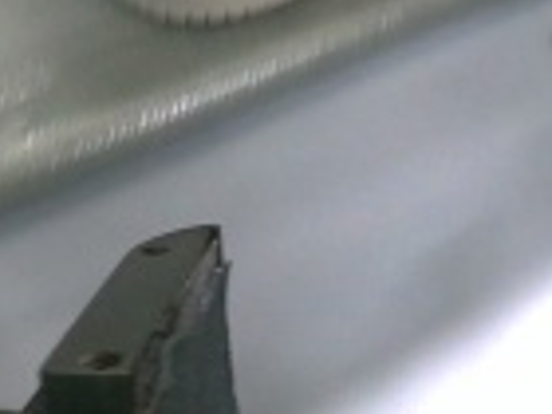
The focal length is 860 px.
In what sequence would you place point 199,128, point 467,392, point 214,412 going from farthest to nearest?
point 199,128 > point 467,392 > point 214,412

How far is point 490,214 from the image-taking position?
0.170 m

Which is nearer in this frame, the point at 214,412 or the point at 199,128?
the point at 214,412

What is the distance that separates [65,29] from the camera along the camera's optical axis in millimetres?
182

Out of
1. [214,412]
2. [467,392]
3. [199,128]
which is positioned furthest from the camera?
[199,128]

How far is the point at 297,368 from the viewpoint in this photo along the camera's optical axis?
147mm

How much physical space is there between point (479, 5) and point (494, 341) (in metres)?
0.087

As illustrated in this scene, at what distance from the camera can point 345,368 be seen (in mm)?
148

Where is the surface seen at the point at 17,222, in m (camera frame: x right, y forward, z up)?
(-0.045, 0.158, -0.003)

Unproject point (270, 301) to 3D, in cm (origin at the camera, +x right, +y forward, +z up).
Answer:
(-0.1, 15.4, -1.7)

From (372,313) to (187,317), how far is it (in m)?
0.071

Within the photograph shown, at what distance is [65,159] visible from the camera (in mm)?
163

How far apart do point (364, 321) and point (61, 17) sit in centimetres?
8.8

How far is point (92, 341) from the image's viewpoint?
82 mm

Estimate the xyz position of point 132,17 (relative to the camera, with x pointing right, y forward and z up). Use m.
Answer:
(-0.029, 0.186, 0.038)

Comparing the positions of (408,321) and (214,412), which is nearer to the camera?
(214,412)

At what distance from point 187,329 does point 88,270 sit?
0.225 ft

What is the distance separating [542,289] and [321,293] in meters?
0.044

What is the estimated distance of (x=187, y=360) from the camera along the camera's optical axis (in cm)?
8.9

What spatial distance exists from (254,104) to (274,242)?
0.108 feet

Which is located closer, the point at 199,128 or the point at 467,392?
the point at 467,392

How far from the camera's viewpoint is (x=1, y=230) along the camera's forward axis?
156mm

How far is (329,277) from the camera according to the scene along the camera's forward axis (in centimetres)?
15.8
